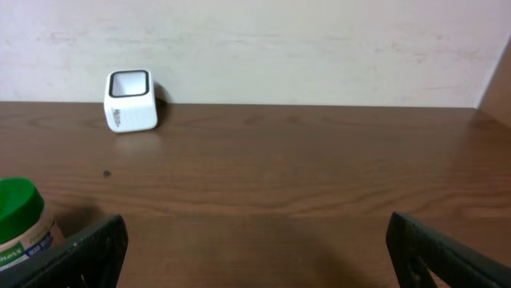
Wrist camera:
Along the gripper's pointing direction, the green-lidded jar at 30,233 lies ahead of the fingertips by 8.8 cm.
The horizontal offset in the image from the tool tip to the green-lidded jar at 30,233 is 18.3 cm to the left.
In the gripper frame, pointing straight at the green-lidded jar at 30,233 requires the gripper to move down.
